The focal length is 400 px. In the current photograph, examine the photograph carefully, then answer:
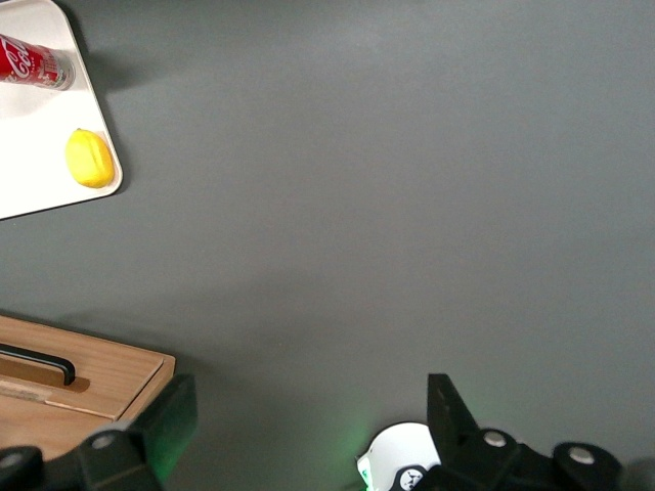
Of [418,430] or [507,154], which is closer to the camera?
[507,154]

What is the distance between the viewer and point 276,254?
621 mm

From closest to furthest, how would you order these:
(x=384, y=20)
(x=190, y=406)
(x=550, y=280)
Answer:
(x=190, y=406) → (x=384, y=20) → (x=550, y=280)

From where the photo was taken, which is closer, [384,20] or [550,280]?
[384,20]

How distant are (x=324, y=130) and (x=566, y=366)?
22.72 inches

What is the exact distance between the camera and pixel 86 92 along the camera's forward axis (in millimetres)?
553

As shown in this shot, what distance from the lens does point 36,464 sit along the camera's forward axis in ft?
0.302

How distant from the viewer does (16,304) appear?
25.25 inches

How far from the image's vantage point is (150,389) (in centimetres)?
58.5

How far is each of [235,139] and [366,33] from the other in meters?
0.235

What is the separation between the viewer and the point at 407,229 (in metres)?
0.613

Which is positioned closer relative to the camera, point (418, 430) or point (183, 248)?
point (183, 248)

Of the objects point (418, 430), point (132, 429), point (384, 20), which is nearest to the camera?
point (132, 429)

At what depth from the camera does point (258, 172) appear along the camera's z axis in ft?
1.924

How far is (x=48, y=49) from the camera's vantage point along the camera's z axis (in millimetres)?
516

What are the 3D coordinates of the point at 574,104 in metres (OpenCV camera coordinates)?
(0.351, -0.205, 0.565)

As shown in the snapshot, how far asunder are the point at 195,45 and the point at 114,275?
0.374m

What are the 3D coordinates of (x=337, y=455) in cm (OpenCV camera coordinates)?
(0.9, 39.0, 72.9)

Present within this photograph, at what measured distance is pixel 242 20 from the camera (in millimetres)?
531

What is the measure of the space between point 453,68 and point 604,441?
722 millimetres

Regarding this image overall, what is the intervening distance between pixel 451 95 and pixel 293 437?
2.079ft

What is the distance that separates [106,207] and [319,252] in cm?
33.3

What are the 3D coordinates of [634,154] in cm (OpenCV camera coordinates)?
(45.3, -13.7, 58.5)
